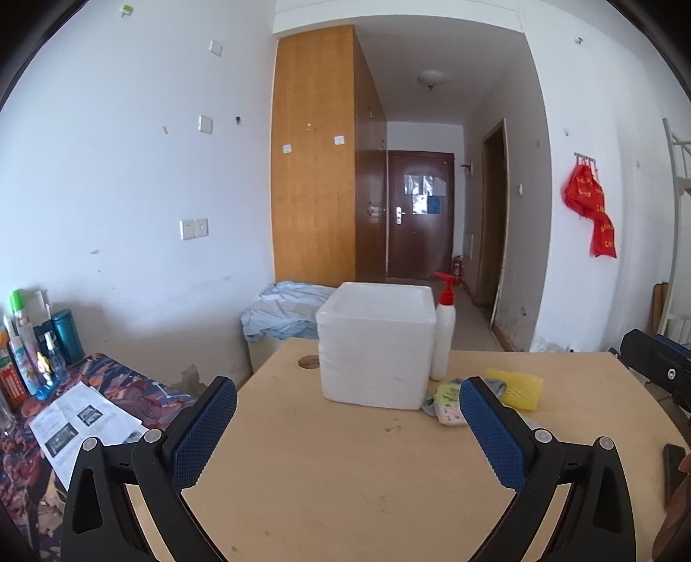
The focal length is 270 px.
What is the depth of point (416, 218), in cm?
377.8
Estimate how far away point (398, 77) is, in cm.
195.6
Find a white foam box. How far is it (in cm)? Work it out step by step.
Location: (375, 328)
Endpoints: (319, 342), (432, 349)
Size in the image = √((432 − 319)² + (349 − 342)²) = 113 px
Real size ≈ 16.5 cm
Distance = focal length × real size / size in the image = 270 × 16.5 / 113 = 39.4 cm
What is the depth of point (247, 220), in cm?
143.8
